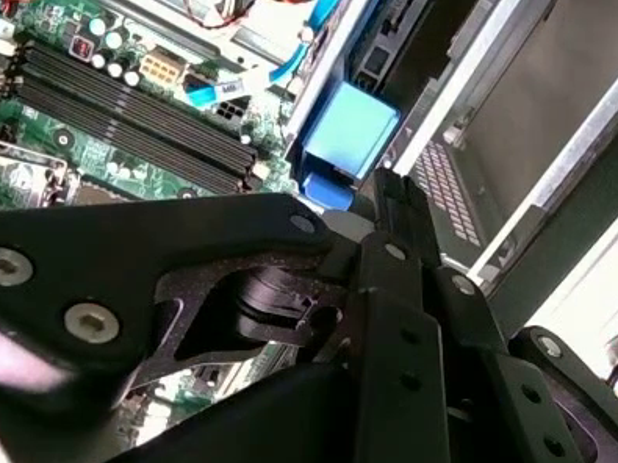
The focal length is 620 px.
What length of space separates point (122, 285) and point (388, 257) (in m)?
0.055

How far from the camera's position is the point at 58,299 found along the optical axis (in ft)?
0.242

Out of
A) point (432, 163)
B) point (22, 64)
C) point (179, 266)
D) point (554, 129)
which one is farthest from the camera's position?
point (22, 64)

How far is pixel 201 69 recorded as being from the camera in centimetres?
33.6

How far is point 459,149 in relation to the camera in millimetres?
350

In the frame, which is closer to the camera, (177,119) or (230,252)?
(230,252)

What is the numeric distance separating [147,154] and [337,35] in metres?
0.186

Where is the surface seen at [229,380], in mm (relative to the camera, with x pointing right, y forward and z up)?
(-57, 445, -107)

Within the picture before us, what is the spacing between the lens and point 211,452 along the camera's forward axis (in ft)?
0.227

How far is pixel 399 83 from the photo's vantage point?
0.196 m

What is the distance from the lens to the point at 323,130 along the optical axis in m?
0.202

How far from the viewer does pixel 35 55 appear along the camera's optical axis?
0.330 m

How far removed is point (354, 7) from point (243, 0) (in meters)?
0.143

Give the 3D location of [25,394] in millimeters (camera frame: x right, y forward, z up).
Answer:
(-32, 70, -18)

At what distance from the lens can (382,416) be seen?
0.074 metres

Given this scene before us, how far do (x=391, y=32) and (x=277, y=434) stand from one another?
0.478 ft

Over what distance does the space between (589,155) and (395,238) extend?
3.70 inches

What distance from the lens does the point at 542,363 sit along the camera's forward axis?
0.114 meters

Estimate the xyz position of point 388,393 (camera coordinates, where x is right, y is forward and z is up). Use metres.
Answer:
(0.010, 0.079, -0.021)

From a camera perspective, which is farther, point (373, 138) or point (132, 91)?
point (132, 91)

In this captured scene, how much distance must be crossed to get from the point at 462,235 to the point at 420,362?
16.3 centimetres

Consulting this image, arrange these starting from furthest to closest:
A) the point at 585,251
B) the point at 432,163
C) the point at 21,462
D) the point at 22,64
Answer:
1. the point at 22,64
2. the point at 432,163
3. the point at 585,251
4. the point at 21,462

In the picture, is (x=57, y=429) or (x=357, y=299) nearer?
(x=57, y=429)
